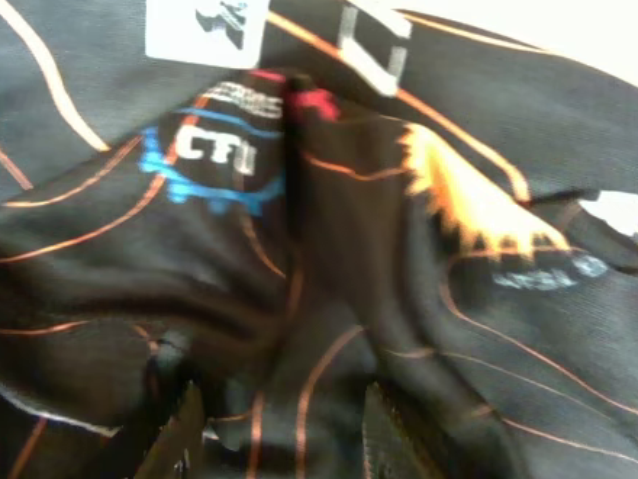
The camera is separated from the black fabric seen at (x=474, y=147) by 3.7 inches.
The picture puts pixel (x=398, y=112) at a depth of 3.6 inches.
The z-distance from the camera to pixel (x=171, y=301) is 3.5 inches.
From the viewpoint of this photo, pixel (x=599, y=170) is 3.7 inches away.
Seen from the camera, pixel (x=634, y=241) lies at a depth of 3.7 inches.
